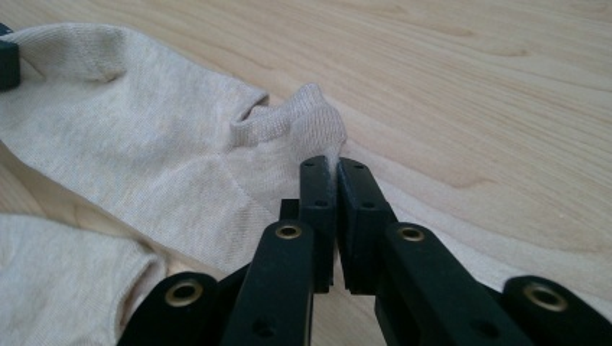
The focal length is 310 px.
How far does the spot at pixel <116, 244> lie from the point of view of this shot? Tell me briefly.
It's about 12.6 centimetres away.
How far does the camera sit from the spot at pixel <563, 94>? Tell me briefly.
16.5 centimetres.
camera to the spot at pixel <298, 299> distance pls
Tell me briefly.
Depth: 5.2 centimetres.
Is the spot at pixel <541, 133> less than 32 centimetres out from the lens?
Yes
Not the pixel distance, the real one: how far is the spot at pixel <33, 140> from the spot at pixel <541, 133>? Tell me briefly.
24.7 centimetres or so.
